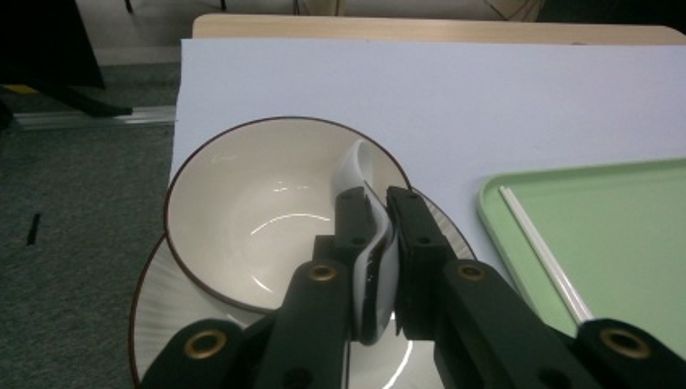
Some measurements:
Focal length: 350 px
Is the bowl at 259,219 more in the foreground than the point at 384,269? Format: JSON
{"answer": false}
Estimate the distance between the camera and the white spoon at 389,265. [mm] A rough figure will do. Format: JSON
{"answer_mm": 79}
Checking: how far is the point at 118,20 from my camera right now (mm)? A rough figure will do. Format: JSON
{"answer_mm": 1572}
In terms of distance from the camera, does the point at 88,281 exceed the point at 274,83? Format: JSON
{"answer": true}
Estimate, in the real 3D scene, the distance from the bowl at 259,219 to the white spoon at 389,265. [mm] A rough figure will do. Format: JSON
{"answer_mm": 161}
